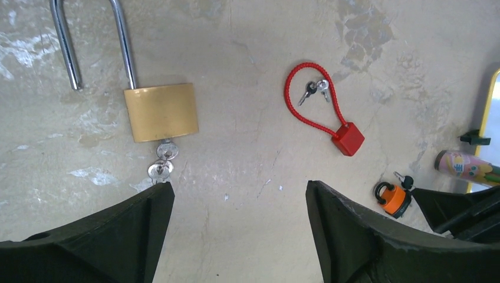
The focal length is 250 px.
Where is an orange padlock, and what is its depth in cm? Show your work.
Location: (394, 200)
Edges: (383, 209), (398, 186)
Span in the image = √((398 - 383)² + (209 - 186)²) = 27 px
Real span ≈ 4.3 cm
Depth = focal length × real span / span in the image = 250 × 4.3 / 27 = 39.8 cm
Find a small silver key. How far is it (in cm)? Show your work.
Location: (160, 170)
Edges: (151, 178), (171, 163)
Span in the image = √((171 - 151)² + (178 - 163)²) = 25 px
Real span ≈ 2.3 cm
Depth = focal length × real span / span in the image = 250 × 2.3 / 25 = 23.0 cm
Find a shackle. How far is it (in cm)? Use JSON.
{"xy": [75, 76], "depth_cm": 19.2}
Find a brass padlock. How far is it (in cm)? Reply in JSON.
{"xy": [160, 105], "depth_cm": 21.4}
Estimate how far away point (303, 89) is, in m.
0.290
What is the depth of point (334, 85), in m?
0.307
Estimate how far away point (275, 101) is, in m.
0.278
